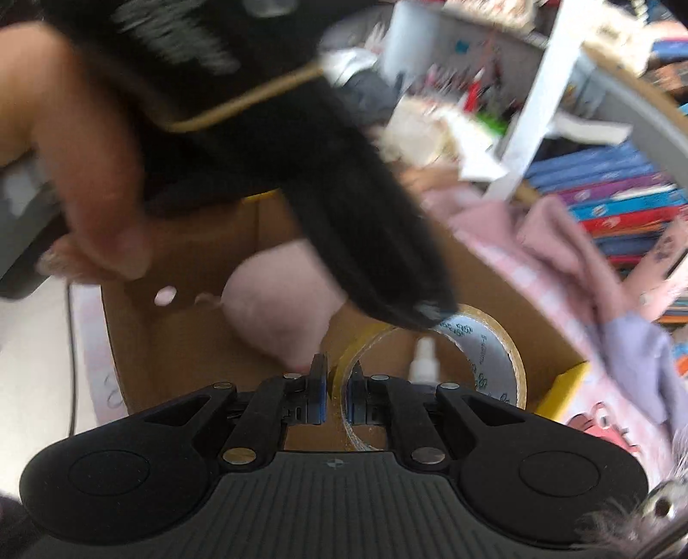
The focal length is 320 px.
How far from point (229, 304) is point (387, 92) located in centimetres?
55.3

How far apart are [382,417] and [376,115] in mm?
598

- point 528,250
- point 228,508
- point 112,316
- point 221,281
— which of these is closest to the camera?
point 228,508

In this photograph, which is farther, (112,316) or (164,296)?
(164,296)

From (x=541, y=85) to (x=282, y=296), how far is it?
1.519ft

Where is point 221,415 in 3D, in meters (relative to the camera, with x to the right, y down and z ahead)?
(-0.028, 0.033, 0.074)

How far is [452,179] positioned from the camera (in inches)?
18.25

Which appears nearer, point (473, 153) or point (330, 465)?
point (330, 465)

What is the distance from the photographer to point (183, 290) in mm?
246

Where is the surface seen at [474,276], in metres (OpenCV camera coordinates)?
(0.096, -0.007, 0.202)

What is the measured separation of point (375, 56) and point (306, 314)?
0.77 metres

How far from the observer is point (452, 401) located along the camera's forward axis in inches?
3.02

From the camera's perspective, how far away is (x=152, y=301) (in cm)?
23.1

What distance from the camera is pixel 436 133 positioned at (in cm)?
34.7

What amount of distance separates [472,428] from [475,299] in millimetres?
160

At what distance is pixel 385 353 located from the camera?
264 mm

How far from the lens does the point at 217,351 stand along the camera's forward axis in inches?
9.46

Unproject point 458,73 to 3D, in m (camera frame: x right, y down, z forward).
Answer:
(0.319, -0.541, 0.640)

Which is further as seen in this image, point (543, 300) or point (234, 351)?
point (543, 300)

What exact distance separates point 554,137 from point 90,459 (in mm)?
621

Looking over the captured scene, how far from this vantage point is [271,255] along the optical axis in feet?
0.74

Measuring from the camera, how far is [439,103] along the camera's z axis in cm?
38.3

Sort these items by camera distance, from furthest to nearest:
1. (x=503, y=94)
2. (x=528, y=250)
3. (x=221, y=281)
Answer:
(x=503, y=94), (x=528, y=250), (x=221, y=281)
